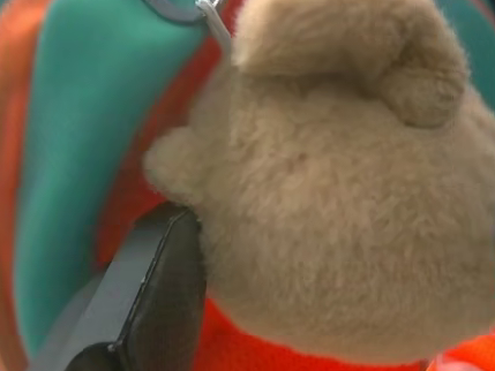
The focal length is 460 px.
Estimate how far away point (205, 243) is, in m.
0.087
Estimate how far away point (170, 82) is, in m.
0.086
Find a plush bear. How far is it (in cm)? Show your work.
Location: (339, 160)
Endpoints: (246, 2), (432, 356)
Size in pixels = √((432 - 246)² + (356 - 2)²) = 400 px
True size ≈ 7.2 cm
Distance from the camera = focal length × true size / size in pixels = 460 × 7.2 / 400 = 8.3 cm
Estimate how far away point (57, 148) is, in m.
0.082
